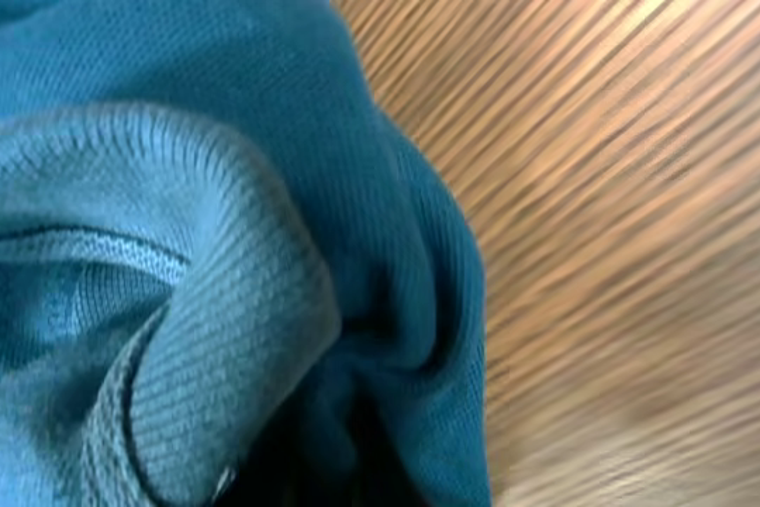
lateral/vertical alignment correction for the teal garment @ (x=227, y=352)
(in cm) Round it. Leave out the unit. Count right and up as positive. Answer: (-1, 3)
